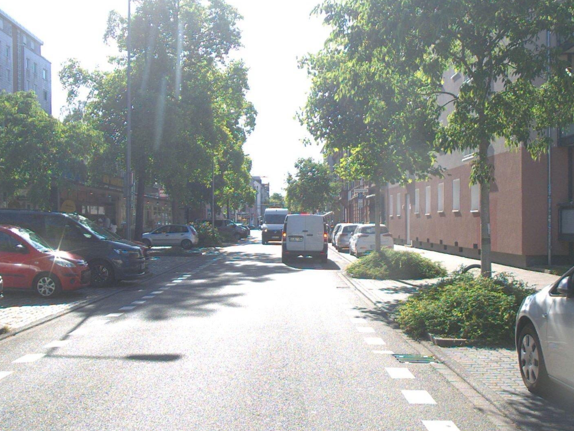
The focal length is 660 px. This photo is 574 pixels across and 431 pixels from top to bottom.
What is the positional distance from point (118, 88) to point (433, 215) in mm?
17038

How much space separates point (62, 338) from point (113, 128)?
23478 mm

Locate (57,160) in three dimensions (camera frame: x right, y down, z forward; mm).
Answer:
(-6883, -1563, 19893)

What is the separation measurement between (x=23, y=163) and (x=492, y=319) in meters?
16.3

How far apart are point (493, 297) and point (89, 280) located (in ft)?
32.6

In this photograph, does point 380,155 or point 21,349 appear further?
point 380,155

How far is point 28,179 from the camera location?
63.1 feet

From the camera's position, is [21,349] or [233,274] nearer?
[21,349]

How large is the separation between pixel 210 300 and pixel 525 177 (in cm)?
1173

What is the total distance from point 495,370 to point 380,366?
123 centimetres

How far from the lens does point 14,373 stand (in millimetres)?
7197

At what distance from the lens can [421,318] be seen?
9.53 metres

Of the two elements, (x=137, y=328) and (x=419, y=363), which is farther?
(x=137, y=328)

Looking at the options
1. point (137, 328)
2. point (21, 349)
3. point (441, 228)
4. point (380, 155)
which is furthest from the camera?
point (441, 228)

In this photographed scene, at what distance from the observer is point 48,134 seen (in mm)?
19656

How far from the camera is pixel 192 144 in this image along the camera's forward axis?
3912cm

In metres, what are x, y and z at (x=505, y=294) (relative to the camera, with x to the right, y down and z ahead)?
(3.06, 1.05, 9.08)

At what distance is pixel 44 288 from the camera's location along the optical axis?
14.6 m

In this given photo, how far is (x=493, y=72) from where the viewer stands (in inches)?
365

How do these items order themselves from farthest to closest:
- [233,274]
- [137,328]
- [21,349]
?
[233,274] → [137,328] → [21,349]

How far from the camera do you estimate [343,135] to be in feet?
59.6

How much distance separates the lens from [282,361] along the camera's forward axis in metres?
7.43

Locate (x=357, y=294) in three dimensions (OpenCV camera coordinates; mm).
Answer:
(1652, 1752, 15319)
